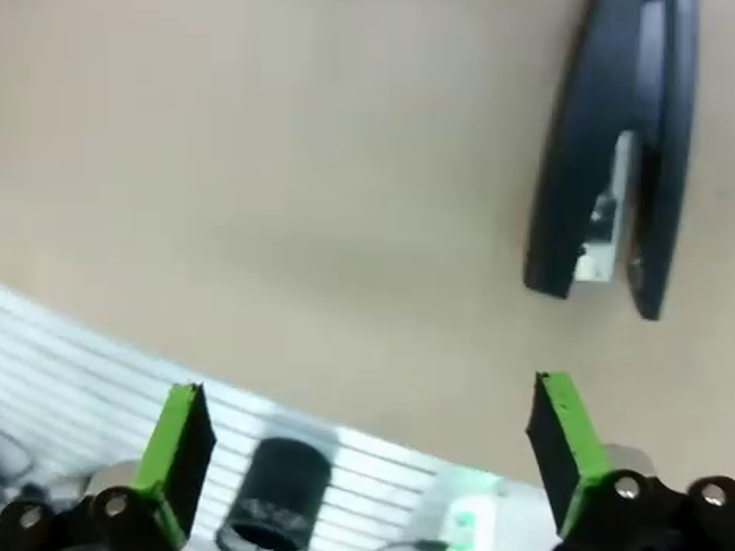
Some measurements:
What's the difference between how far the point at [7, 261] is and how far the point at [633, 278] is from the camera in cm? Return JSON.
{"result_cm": 8}
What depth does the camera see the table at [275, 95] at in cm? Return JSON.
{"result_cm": 21}
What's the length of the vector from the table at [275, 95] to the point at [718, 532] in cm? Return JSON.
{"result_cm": 20}
